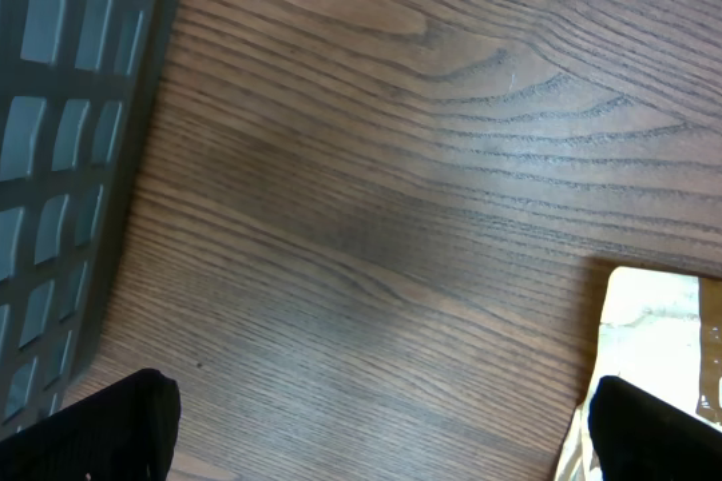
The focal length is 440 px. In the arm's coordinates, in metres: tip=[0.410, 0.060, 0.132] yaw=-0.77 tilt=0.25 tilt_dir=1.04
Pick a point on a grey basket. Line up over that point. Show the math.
Grey basket: at (55, 59)
Spot straight below the gripper: (394, 250)
Gap right in the picture ≈ -0.101 m
Gap up in the picture ≈ 0.079 m
Picture right, in the arm's axes = (cos(yaw), sin(yaw)) = (cos(-0.77), sin(-0.77)) = (0.718, -0.696)
Picture up, in the arm's axes = (-sin(yaw), cos(yaw)) = (0.696, 0.718)
Move = gap right × picture right + gap up × picture up = -0.101 × (0.718, -0.696) + 0.079 × (0.696, 0.718) = (-0.018, 0.127) m
New position = tip + move = (0.410, 0.060) + (-0.018, 0.127) = (0.392, 0.187) m
Length of the move = √((-0.018)² + 0.127²) = 0.128 m
Already lined up (within 0.02 m)? 0.128 ≥ 0.02, so no
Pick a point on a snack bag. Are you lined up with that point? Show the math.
Snack bag: at (703, 336)
Spot straight below the gripper: (394, 250)
Gap right in the picture ≈ 0.144 m
Gap up in the picture ≈ -0.029 m
Picture right, in the arm's axes = (cos(yaw), sin(yaw)) = (cos(-0.77), sin(-0.77)) = (0.718, -0.696)
Picture up, in the arm's axes = (-sin(yaw), cos(yaw)) = (0.696, 0.718)
Move = gap right × picture right + gap up × picture up = 0.144 × (0.718, -0.696) + (-0.029) × (0.696, 0.718) = (0.083, -0.121) m
New position = tip + move = (0.410, 0.060) + (0.083, -0.121) = (0.493, -0.061) m
Length of the move = √(0.083² + (-0.121)²) = 0.147 m
Lined up (within 0.02 m)? 0.147 ≥ 0.02, so no
